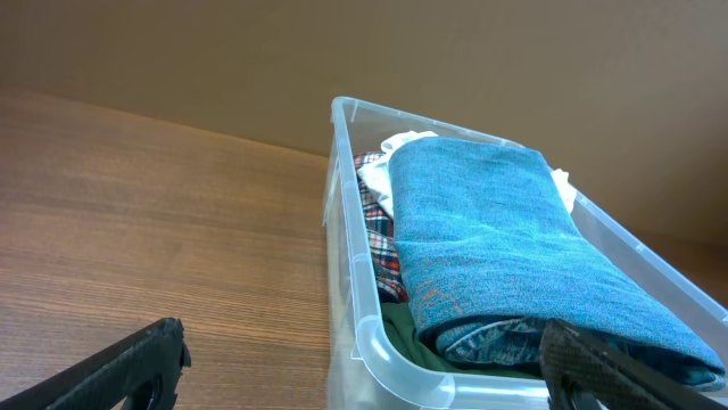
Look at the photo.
Robot: what's my move to the container near (375,379) in my own frame, on all axes?
Right 0.5 cm / down 4.9 cm / forward 2.6 cm
Is the green cloth near (398,319) found on the right side of the jaws from the camera's view? Yes or no?
Yes
In this picture, how far from the camera is the green cloth near (398,319)?
24.6 cm
